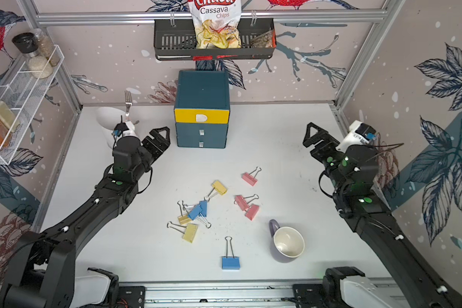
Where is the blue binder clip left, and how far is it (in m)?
(197, 209), 0.905 m
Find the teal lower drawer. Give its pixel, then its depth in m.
(190, 134), 0.985 m
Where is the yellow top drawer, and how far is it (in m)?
(180, 115), 0.932 m
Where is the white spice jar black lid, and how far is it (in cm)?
(27, 44), 78.6 cm
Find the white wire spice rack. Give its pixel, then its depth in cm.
(25, 90), 83.9 cm
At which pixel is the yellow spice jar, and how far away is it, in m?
(0, 109), 0.676 m
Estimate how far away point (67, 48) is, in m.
1.069
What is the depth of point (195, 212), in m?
0.897
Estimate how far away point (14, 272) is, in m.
0.426
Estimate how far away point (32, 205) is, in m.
0.952
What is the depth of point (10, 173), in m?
0.848
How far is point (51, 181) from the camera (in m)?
1.050
